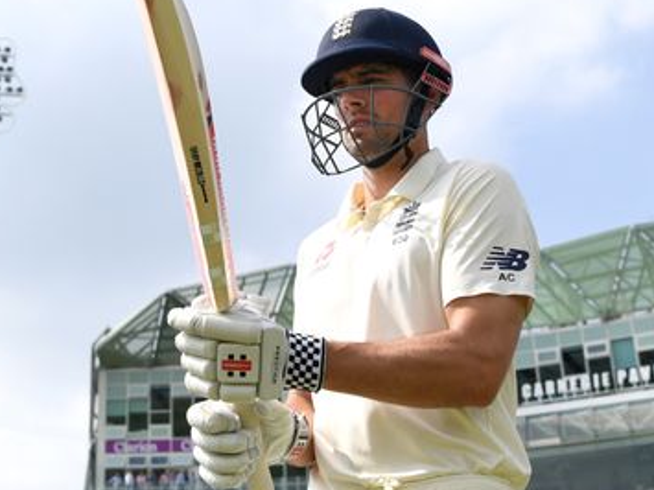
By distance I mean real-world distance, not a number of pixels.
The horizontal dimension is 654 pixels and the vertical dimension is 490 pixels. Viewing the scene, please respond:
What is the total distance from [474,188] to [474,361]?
1.88ft

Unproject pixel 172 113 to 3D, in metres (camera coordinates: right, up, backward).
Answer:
(-0.40, 0.34, -2.88)

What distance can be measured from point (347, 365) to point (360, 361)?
3cm

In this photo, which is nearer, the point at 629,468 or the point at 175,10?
the point at 175,10

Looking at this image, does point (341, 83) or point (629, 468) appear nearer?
point (341, 83)

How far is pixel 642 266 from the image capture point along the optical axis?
152 feet

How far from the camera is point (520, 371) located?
47932 millimetres

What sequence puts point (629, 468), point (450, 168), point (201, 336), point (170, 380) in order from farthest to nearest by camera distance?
point (170, 380) → point (629, 468) → point (450, 168) → point (201, 336)

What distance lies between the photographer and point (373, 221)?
11.1 ft

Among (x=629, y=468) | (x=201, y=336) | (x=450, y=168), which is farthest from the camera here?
(x=629, y=468)

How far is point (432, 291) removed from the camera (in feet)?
9.99

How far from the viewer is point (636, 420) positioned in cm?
4182

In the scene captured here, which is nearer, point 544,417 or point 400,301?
point 400,301

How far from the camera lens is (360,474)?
115 inches

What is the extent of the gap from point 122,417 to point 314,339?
50.6 metres

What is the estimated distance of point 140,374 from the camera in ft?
173

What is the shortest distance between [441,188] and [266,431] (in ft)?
2.80

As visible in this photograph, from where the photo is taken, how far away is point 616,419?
4216cm

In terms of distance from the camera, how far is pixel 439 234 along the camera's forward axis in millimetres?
3061

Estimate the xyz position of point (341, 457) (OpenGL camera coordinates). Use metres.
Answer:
(0.04, -0.58, -3.02)

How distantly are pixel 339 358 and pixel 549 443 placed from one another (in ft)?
138

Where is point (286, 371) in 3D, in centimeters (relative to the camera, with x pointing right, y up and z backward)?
(-10, -31, -270)

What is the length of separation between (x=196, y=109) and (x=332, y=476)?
106 cm
